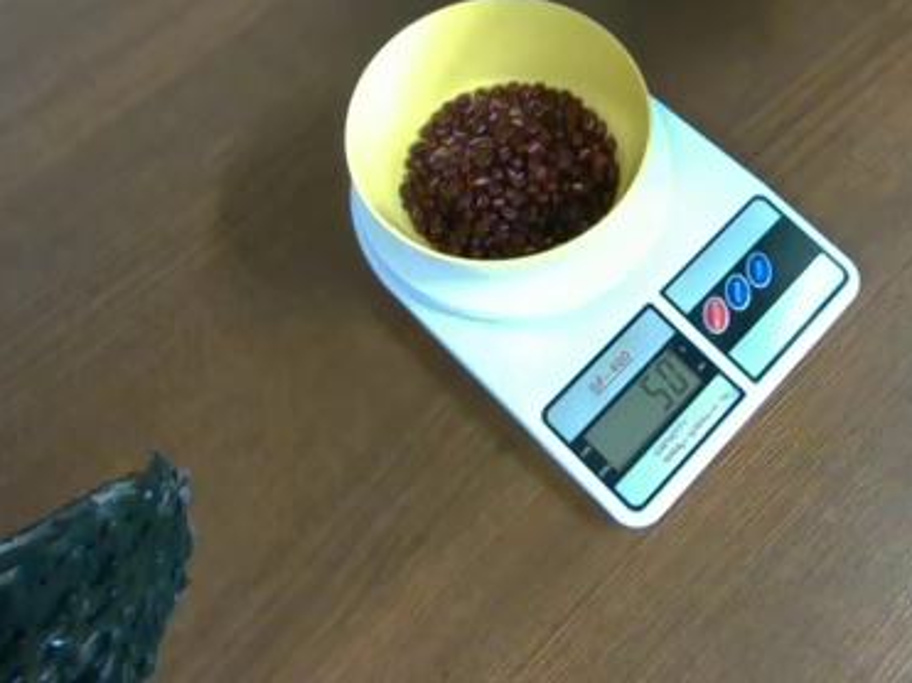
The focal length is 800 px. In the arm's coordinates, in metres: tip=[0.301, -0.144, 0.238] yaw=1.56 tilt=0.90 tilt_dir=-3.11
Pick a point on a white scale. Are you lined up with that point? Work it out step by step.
White scale: at (630, 377)
Where the gripper would land if lowered vertically: (601, 590)
Offset right in the image ≈ 0.013 m
Offset up in the image ≈ 0.081 m
Image right, in the arm's axes = (cos(yaw), sin(yaw)) = (cos(1.56), sin(1.56)) = (0.011, 1.000)
Image up, in the arm's axes = (-sin(yaw), cos(yaw)) = (-1.000, 0.011)
Move = offset right * image right + offset up * image up = 0.013 * (0.011, 1.000) + 0.081 * (-1.000, 0.011) = (-0.081, 0.014) m
Target = tip + move = (0.301, -0.144) + (-0.081, 0.014) = (0.220, -0.130) m
Length of the move = sqrt((-0.081)^2 + 0.014^2) = 0.082 m
Lined up (within 0.02 m)? 0.082 >= 0.02, so no
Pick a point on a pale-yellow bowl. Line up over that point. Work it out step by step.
Pale-yellow bowl: at (487, 42)
Where the gripper would land if lowered vertically: (601, 590)
Offset right in the image ≈ -0.045 m
Offset up in the image ≈ 0.217 m
Image right, in the arm's axes = (cos(yaw), sin(yaw)) = (cos(1.56), sin(1.56)) = (0.011, 1.000)
Image up, in the arm's axes = (-sin(yaw), cos(yaw)) = (-1.000, 0.011)
Move = offset right * image right + offset up * image up = -0.045 * (0.011, 1.000) + 0.217 * (-1.000, 0.011) = (-0.217, -0.043) m
Target = tip + move = (0.301, -0.144) + (-0.217, -0.043) = (0.084, -0.187) m
Length of the move = sqrt((-0.217)^2 + (-0.043)^2) = 0.221 m
Lined up to begin with (within 0.02 m)? 0.221 >= 0.02, so no
